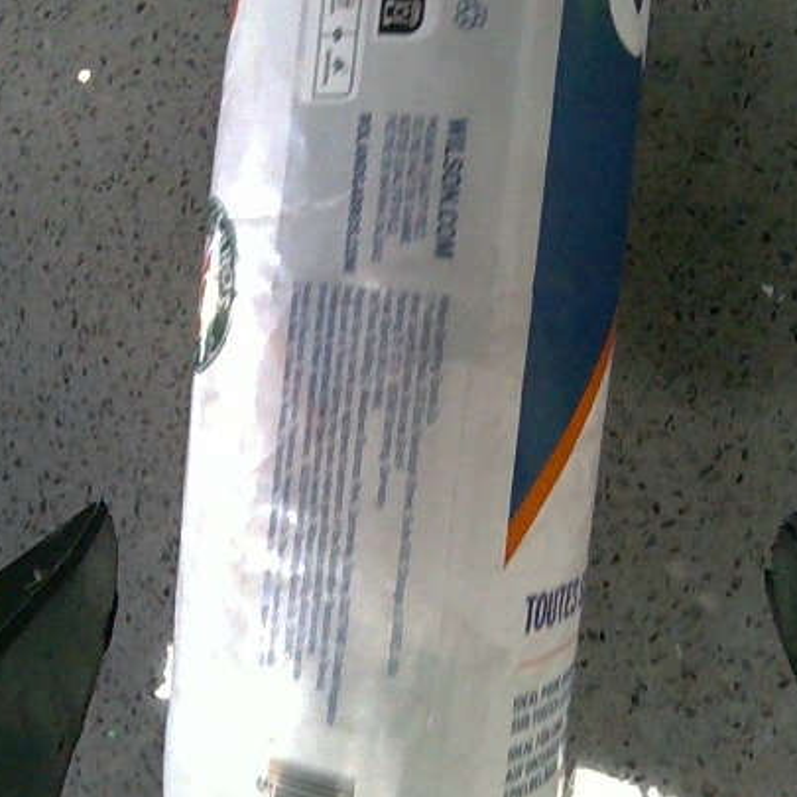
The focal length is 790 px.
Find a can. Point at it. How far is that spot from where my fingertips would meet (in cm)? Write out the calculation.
Where the fingertips would meet: at (426, 530), depth ≈ 10.0 cm
Can: at (404, 367), depth ≈ 11.2 cm
Forward = object depth - fingertip depth = 11.2 - 10.0 = 1.2 cm
Right of the fingertips ≈ -0.2 cm
Down from the fingertips ≈ -2.1 cm
Straight-line distance = sqrt(forward^2 + right^2 + down^2) = sqrt(1.2^2 + (-0.2)^2 + (-2.1)^2) = 2.4 cm
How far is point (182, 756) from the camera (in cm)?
12.9
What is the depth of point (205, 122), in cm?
20.3
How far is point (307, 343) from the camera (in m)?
0.116
